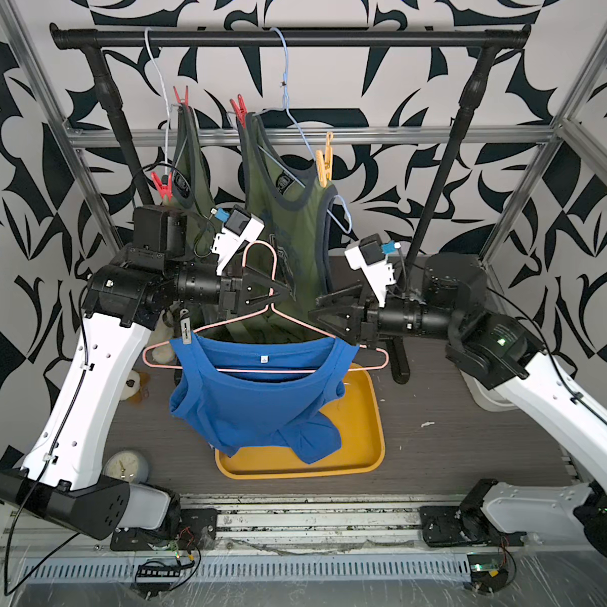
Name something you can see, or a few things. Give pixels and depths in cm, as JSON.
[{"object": "blue wire hanger", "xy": [339, 210], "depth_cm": 115.8}]
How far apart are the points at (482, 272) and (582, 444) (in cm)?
21.6
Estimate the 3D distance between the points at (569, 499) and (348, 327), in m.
0.371
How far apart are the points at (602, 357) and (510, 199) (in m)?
0.501
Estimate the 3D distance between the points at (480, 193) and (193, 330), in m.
0.939
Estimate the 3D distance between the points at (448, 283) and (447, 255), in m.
0.041
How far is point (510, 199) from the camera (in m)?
1.109
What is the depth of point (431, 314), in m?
0.506
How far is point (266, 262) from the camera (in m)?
0.947
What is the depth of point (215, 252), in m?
0.527
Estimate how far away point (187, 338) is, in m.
0.589
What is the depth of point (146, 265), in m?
0.490
